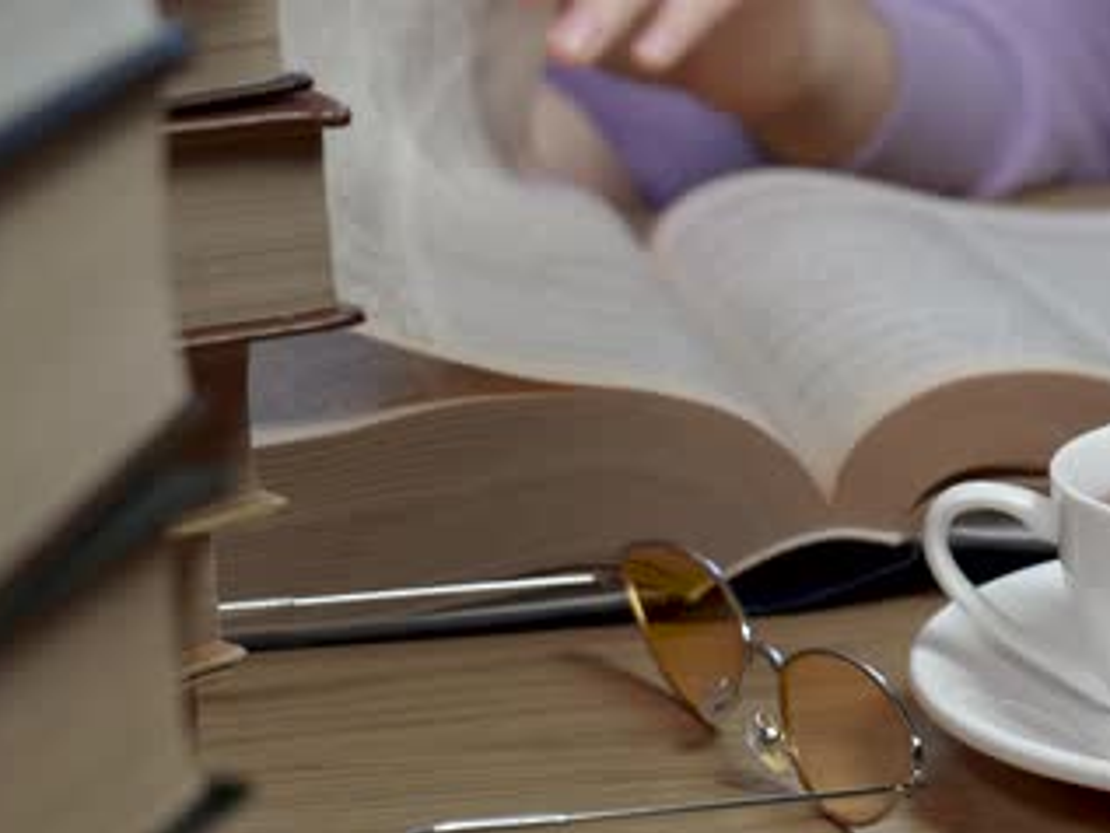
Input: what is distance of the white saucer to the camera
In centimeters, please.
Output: 76.8
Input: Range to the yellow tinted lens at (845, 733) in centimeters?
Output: 74.8
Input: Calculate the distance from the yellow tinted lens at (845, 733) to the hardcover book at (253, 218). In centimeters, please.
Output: 15.1
